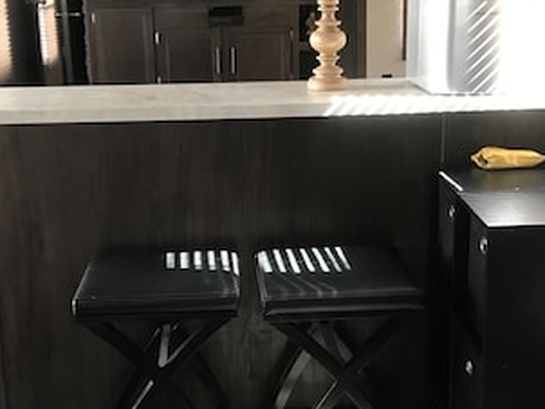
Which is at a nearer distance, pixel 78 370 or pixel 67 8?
pixel 78 370

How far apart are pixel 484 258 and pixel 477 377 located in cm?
27

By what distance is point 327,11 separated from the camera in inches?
93.8

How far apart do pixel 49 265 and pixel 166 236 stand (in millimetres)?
314

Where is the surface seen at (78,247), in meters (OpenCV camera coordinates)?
(-0.50, 0.11, 2.42)

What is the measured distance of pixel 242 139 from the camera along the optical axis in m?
2.37

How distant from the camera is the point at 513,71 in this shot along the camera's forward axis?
2.30 m

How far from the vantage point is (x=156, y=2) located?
215 inches

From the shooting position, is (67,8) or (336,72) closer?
(336,72)

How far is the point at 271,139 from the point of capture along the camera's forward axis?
7.80ft

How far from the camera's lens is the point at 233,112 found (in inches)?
87.7

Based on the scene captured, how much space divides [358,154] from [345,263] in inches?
13.0

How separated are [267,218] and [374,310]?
0.49 m

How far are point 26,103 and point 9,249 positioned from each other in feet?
1.26

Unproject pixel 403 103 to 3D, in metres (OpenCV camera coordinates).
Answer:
(0.31, -0.24, 2.27)

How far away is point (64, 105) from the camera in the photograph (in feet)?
7.45

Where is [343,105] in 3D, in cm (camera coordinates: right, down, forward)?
(17, -24, 226)

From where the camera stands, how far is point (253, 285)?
2.51 m

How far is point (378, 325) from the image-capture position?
2550mm

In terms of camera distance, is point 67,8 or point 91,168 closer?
point 91,168

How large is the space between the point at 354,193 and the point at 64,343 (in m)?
0.86
